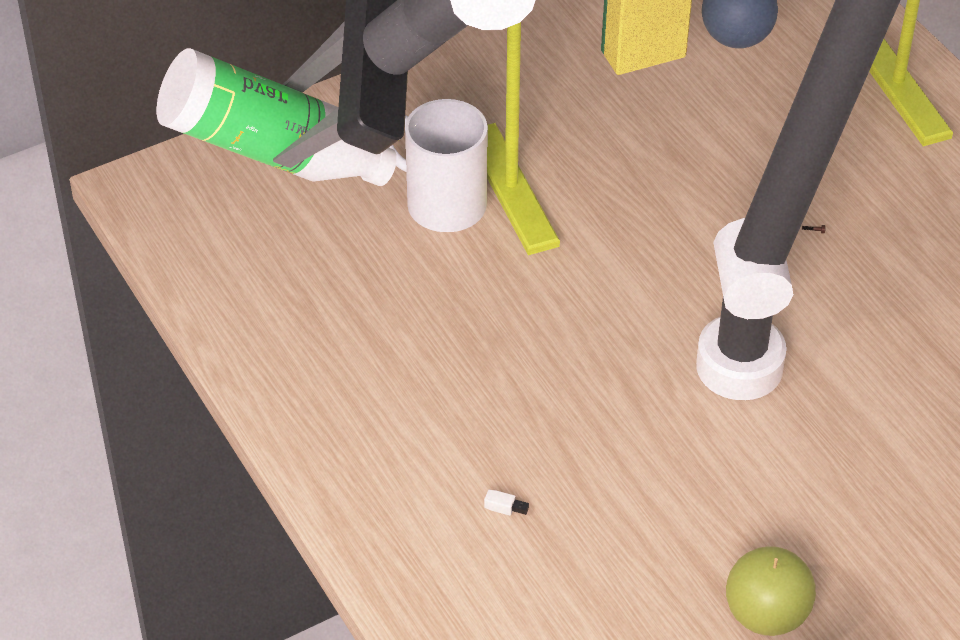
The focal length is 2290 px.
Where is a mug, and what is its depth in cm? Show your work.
Location: (445, 165)
Endpoints: (438, 100), (438, 231)
Span in the image = 231 - 100 = 131 px
Physical span: about 11.6 cm
Depth = focal length * physical span / span in the image = 2290 * 11.6 / 131 = 202.8 cm
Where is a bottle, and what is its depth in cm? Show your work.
Location: (257, 119)
Endpoints: (163, 82), (394, 169)
Span in the image = sqrt((394 - 163)^2 + (169 - 82)^2) = 247 px
Physical span: about 18.6 cm
Depth = focal length * physical span / span in the image = 2290 * 18.6 / 247 = 172.4 cm
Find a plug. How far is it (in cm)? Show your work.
Location: (504, 503)
Endpoints: (485, 498), (527, 509)
Span in the image = sqrt((527 - 485)^2 + (509 - 498)^2) = 43 px
Physical span: about 3.4 cm
Depth = focal length * physical span / span in the image = 2290 * 3.4 / 43 = 181.1 cm
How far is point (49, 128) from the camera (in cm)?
203.5
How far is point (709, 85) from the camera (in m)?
2.171
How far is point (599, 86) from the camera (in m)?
2.169
